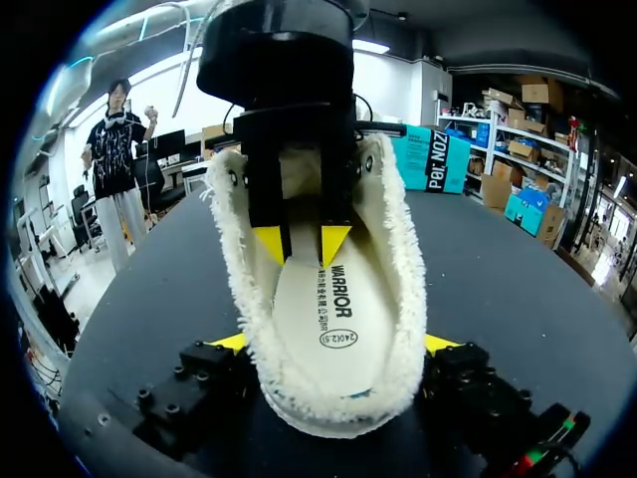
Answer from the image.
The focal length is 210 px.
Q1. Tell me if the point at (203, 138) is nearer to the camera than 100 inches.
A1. yes

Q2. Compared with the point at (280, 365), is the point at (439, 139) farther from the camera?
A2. yes

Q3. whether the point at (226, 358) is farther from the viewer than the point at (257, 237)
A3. no

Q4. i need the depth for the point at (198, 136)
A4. 84.8 inches

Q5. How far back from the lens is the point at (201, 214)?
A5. 11.3 inches

